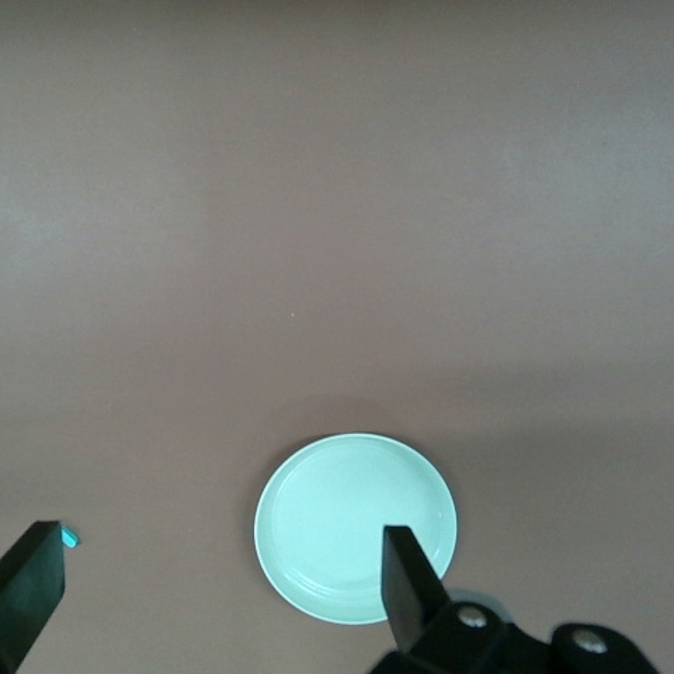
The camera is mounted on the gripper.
Which side would I find the blue plate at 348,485 on relative to my fingers, left or right?
=> right
What's the along-axis gap between the gripper tips and the blue plate (centimeters)?
=> 37.0 cm
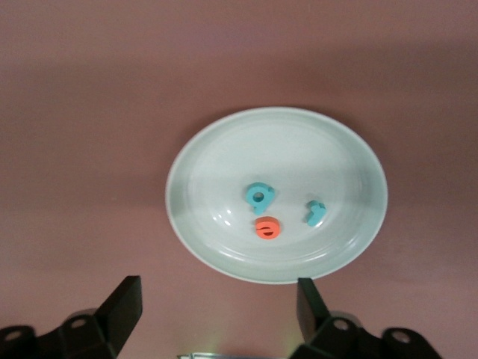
Which side would I find the off-white plate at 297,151 on relative to my fingers, left or right?
=> right
What's the along-axis gap between the gripper tips and the off-white plate (centimeters)?
=> 9.9 cm
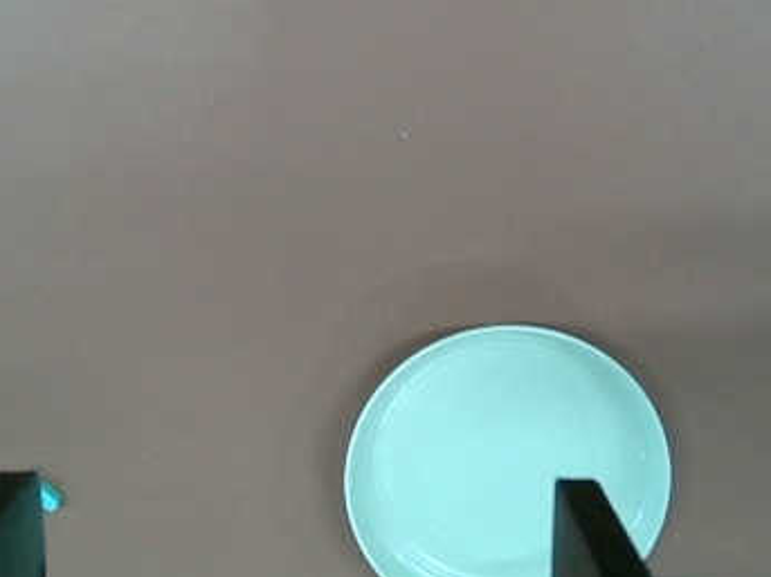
Which side would I find the blue plate at 500,411 on relative to my fingers, left or right?
=> right
What's the along-axis gap between the gripper tips and the blue plate at 500,411 (centimeters)?
=> 36.7 cm
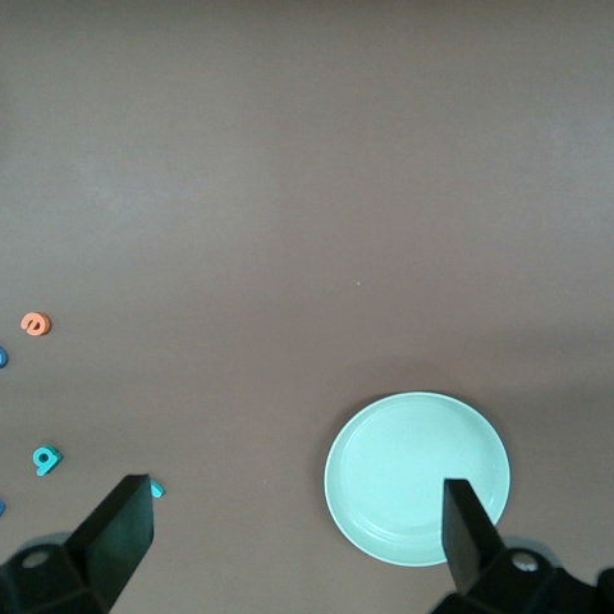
Which side would I find the blue plate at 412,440 on relative to my fingers, left or right?
=> right
What's the along-axis gap between the gripper tips and the blue plate (centimeters)?
=> 36.7 cm
